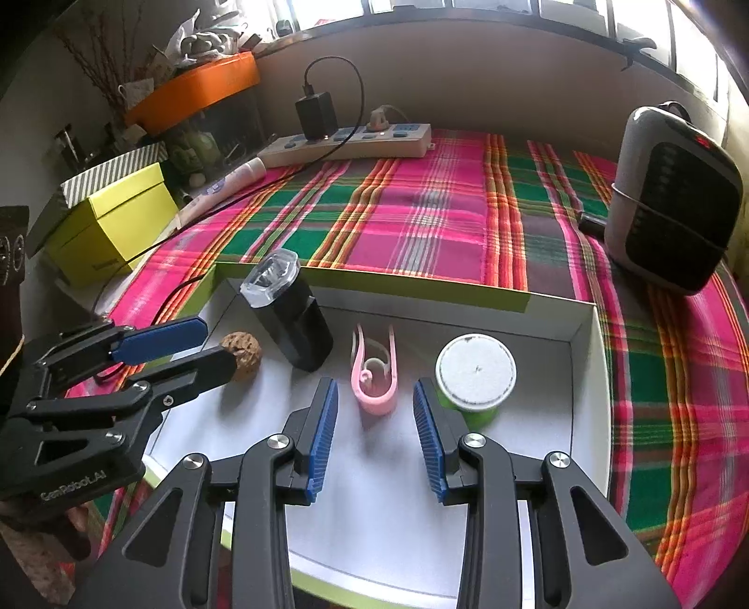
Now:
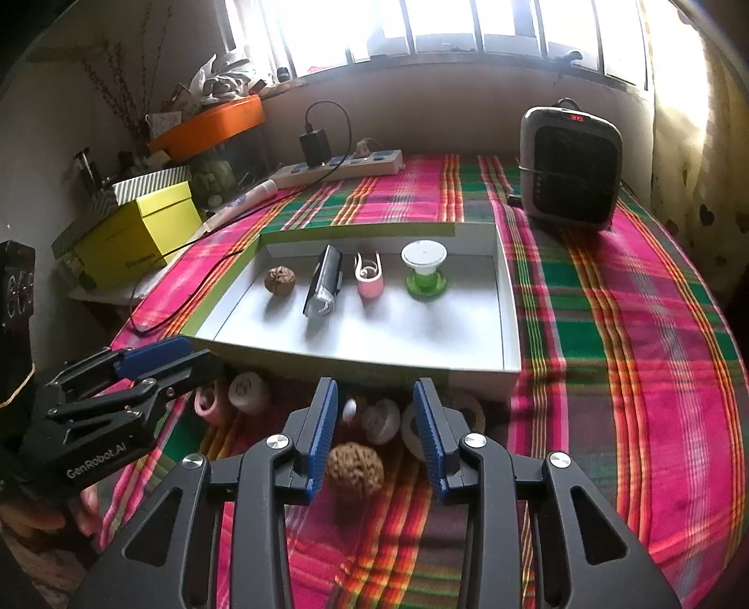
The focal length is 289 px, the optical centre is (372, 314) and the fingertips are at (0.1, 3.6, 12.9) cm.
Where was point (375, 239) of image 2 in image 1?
[391, 297]
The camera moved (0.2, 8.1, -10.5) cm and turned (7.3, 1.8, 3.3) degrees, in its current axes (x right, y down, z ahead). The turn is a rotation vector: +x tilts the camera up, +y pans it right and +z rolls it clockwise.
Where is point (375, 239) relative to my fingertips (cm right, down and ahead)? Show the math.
Match in image 1: (391, 297)
Lens distortion: small
Without the rotation = (391, 297) rotated by (-7.3, -1.8, -3.3) degrees = (382, 333)
Parallax in y = 333 - 239 = 94 px
Pixels from centre = 333 - 314 = 19 px
Depth = (focal length * move down - pixels from centre * move ahead) / parallax = (289 * 8.1 - 19 * (-10.5)) / 94 = (2340.9 - (-199.5)) / 94 = 2540.4 / 94 = 27.0 cm
Right of the camera = (x - centre x) * depth / focal length = (375 - 372) * 27.0 / 289 = 0.3 cm
Down from the camera = (y - centre y) * depth / focal length = (239 - 314) * 27.0 / 289 = -7.0 cm
From the fingertips = (right, down, depth) - fingertips = (0.3, -7.0, 27.0) - (0.1, 3.6, 12.9) = (0.2, -10.6, 14.1) cm
Between the fingers? no
